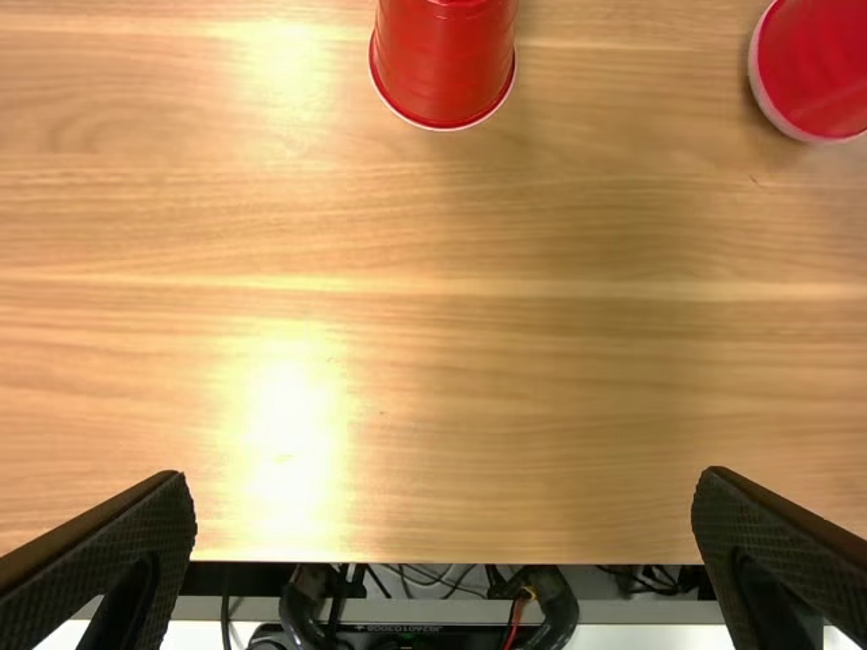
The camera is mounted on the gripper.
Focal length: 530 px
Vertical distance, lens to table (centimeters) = 34.2
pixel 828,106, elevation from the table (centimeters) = 5.5
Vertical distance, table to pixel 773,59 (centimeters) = 3.8
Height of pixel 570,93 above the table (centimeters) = 0.0
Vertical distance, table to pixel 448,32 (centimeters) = 9.0
